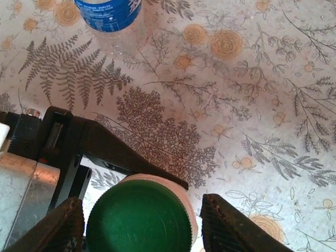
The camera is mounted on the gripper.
Question: Distance between end-effector fingertips and the green cap located at column 140, row 229?
Answer: Something like 0.7 centimeters.

